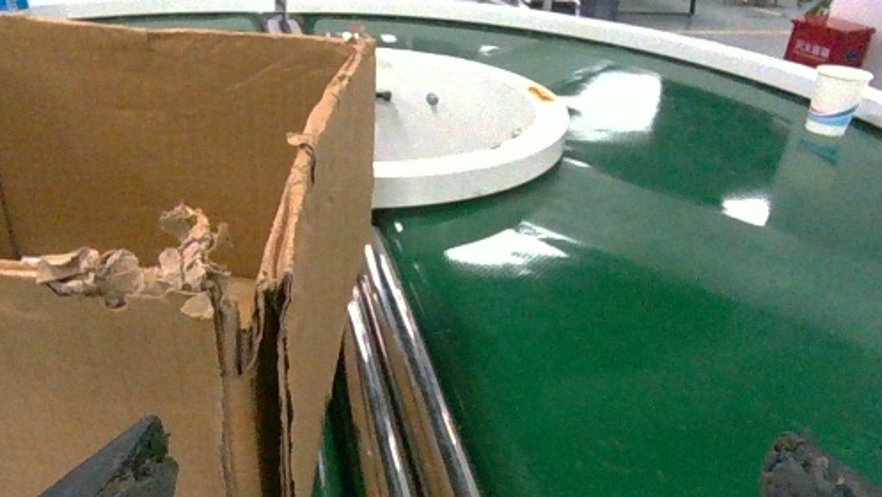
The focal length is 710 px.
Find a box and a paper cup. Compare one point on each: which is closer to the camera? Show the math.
Box: at (54, 286), depth ≈ 17.8 cm
Paper cup: at (838, 96), depth ≈ 98.3 cm
Depths: 17.8 < 98.3
Closer: box
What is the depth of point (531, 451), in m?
0.431
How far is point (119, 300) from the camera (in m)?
0.181
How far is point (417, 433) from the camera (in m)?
0.435
